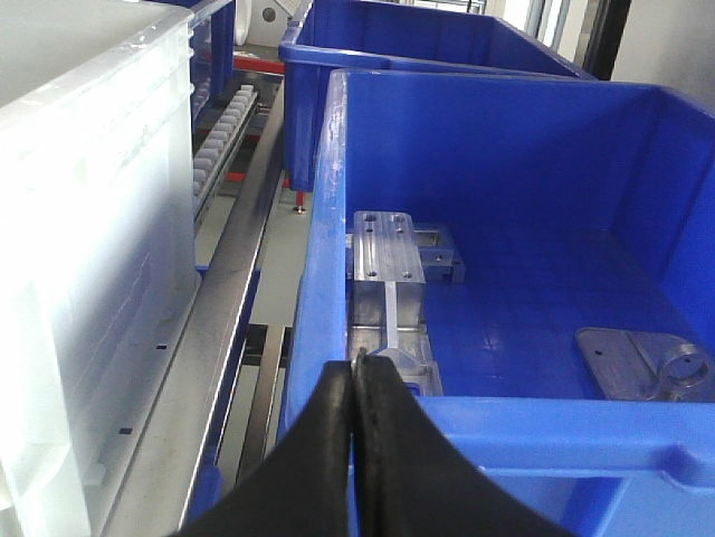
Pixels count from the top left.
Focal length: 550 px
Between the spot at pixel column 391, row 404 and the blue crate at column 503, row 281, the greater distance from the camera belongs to the blue crate at column 503, row 281.
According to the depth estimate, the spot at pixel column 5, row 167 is 17 centimeters from the camera.
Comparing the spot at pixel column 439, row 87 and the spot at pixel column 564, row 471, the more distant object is the spot at pixel column 439, row 87.
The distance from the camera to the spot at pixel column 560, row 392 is 41 centimeters.
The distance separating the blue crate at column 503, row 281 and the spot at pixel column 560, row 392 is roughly 16 centimeters.
